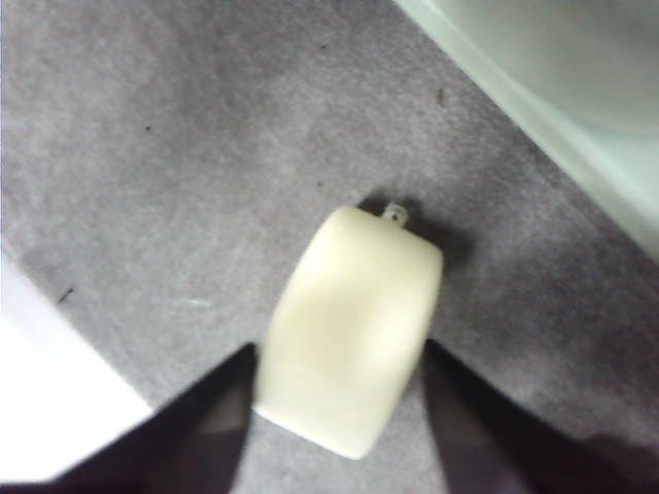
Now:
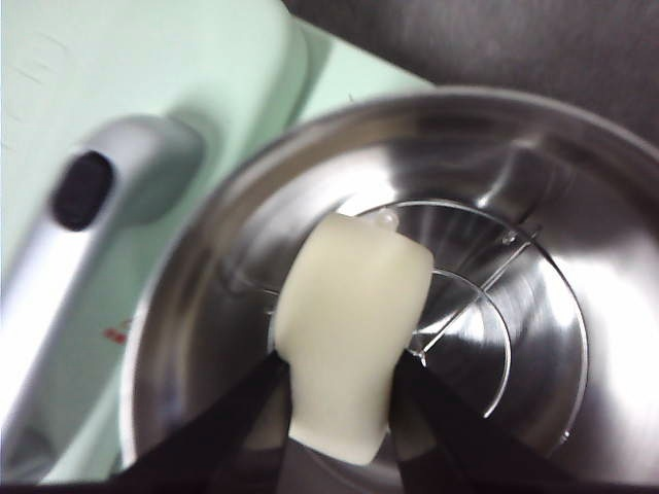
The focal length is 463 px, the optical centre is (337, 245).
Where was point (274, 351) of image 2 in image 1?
on the gripper
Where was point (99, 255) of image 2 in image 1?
out of view
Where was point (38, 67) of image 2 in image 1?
out of view
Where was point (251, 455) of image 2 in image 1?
on the gripper
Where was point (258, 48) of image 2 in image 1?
out of view
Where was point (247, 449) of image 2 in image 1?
on the gripper
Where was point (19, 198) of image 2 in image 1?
out of view
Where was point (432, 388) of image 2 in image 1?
on the gripper
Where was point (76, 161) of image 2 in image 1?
out of view
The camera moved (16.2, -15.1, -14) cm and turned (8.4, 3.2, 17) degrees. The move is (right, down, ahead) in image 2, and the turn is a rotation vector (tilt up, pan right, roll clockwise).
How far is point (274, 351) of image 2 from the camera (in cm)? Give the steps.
In image 1: it moves with the camera, so can't triangulate
Depth ≈ 11.4 cm
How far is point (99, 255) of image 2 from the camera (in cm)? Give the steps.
In image 1: out of view, so can't triangulate
Depth ≈ 13.7 cm
